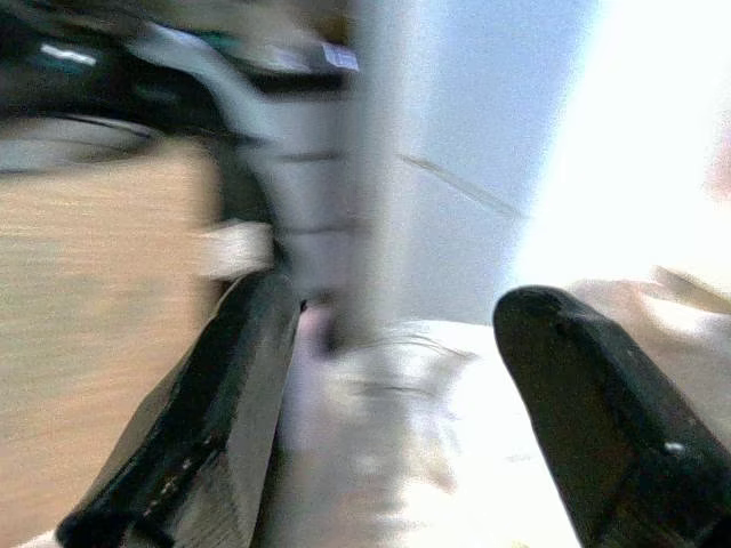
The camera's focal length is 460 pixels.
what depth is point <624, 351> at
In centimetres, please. Around 7.0 cm.
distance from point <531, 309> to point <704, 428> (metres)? Around 0.034 m.
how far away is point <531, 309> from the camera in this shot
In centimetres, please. Around 9.0 cm.
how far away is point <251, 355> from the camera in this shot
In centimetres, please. Around 6.9 cm.
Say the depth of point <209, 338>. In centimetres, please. Around 7.1 cm.
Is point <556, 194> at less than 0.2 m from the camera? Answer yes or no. No.
